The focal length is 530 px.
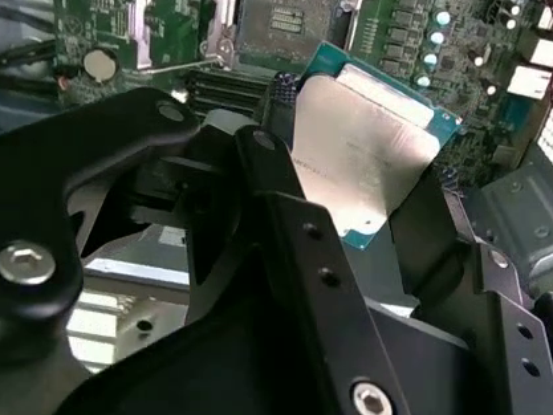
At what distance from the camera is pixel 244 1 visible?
0.312 metres

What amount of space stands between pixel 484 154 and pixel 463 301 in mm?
276

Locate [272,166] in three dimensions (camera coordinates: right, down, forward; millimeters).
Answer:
(-1, -8, 103)

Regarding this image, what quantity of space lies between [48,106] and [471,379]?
360 millimetres

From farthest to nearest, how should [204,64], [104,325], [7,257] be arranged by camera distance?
1. [104,325]
2. [204,64]
3. [7,257]

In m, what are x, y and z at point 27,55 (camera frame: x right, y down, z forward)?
(-0.165, -0.102, 0.356)

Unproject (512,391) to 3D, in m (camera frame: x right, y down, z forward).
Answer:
(0.034, 0.027, 0.075)

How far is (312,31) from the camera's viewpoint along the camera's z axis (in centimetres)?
31.8

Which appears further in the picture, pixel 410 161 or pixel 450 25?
pixel 450 25

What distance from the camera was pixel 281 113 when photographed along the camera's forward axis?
0.424 feet

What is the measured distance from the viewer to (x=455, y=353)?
3.41 inches

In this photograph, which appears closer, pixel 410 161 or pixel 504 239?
pixel 410 161

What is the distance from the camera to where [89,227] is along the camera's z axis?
0.095 meters

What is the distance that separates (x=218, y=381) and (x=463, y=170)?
334mm

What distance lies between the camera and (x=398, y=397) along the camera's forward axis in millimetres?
65

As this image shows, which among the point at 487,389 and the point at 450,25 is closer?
the point at 487,389

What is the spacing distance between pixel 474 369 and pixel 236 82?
0.283 meters

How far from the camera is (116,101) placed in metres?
0.101

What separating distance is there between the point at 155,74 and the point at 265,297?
0.292m

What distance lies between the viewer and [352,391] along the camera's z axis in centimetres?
6.2

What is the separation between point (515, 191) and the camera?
0.293 metres

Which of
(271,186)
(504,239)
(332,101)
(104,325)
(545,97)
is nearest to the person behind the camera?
(271,186)
